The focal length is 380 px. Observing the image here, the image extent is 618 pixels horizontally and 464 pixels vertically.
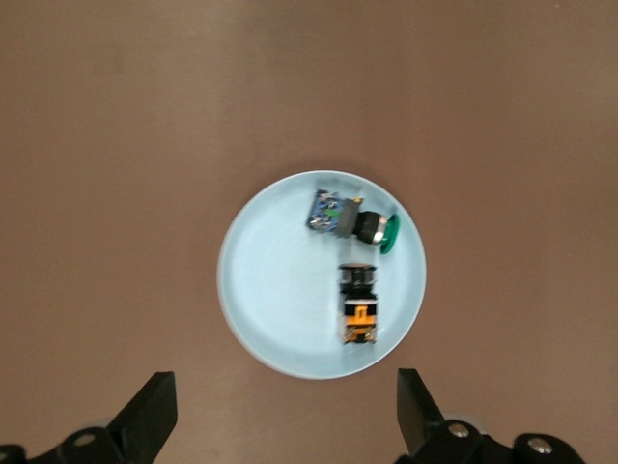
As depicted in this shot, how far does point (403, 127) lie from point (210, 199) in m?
0.19

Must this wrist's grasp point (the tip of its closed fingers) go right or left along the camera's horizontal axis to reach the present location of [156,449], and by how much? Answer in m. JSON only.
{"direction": "left", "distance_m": 0.045}

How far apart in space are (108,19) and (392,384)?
41.4 centimetres

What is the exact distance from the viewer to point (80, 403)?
1.064 ft

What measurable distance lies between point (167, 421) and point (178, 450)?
0.781 feet

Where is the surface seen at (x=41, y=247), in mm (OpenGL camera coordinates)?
(-232, -10, -317)

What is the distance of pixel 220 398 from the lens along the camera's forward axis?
338 mm

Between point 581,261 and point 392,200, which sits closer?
point 392,200

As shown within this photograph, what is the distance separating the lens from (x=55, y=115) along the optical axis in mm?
316

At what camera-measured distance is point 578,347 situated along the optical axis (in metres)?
0.37

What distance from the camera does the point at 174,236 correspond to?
329 mm

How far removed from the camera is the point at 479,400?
365 millimetres

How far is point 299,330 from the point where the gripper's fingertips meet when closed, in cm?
18.0

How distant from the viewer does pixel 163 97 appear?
0.33 meters

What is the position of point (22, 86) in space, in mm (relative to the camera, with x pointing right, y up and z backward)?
(-244, 126, -312)

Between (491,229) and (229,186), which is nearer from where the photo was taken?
(229,186)

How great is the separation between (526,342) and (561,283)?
0.07 m

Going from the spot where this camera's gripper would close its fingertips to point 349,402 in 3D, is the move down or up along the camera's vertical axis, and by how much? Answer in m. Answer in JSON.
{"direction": "down", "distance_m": 0.094}

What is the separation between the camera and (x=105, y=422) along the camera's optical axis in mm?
323

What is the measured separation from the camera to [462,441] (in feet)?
0.32

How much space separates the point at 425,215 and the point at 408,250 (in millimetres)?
40

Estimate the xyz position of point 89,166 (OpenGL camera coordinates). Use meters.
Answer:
(-0.192, 0.060, -0.320)

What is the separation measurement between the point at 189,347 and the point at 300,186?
175mm

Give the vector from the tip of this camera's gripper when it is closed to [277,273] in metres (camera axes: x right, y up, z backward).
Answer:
(-0.021, 0.029, -0.175)

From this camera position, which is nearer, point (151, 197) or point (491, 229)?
point (151, 197)
